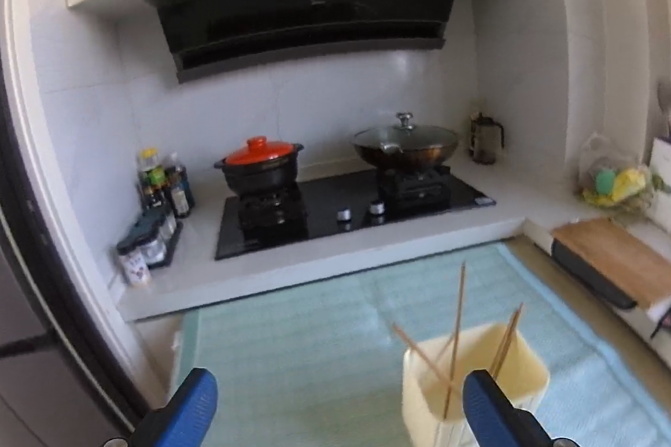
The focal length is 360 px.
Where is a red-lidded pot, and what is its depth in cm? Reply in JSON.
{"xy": [265, 165], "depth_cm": 85.8}
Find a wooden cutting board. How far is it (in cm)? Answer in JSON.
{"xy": [605, 246], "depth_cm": 63.8}
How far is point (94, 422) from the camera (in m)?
0.80
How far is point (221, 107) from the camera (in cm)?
104.4
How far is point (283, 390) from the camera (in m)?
0.55
